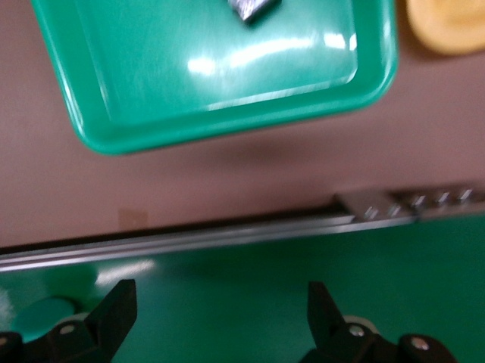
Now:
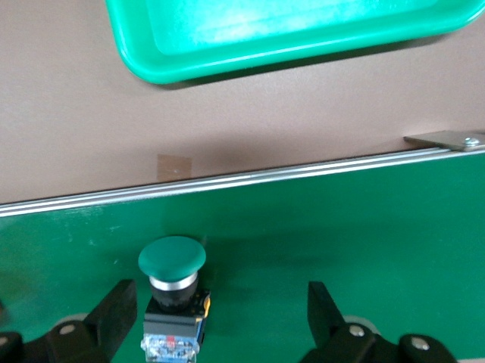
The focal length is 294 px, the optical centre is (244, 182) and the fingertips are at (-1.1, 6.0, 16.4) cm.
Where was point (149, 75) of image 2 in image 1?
[101, 149]
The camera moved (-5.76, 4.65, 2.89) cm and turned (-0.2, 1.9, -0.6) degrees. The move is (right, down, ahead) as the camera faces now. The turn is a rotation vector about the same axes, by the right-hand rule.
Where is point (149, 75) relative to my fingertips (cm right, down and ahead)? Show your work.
Same point in image 1: (101, 149)
Lens distortion: small
With the camera's turn undone = (101, 149) rotated by (0.2, -1.9, 0.6) degrees = (89, 146)
Disparity in y = 146 - 75 = 71 px
Pixels from centre = 146 - 182 = -36 px
Depth = (focal length * move down - pixels from centre * move ahead) / disparity = (294 * 4.65 - (-36) * 2.89) / 71 = (1367.1 - (-104.04)) / 71 = 1471.14 / 71 = 20.7 cm
Right of the camera = (x - centre x) * depth / focal length = (149 - 244) * 20.7 / 294 = -6.7 cm
Down from the camera = (y - centre y) * depth / focal length = (75 - 182) * 20.7 / 294 = -7.5 cm
Offset = (right, down, depth) - fingertips = (-6.7, -7.5, 20.7) - (-1.1, 6.0, 16.4) = (-5.6, -13.5, 4.3) cm
Would the fingertips close on that exact spot? no
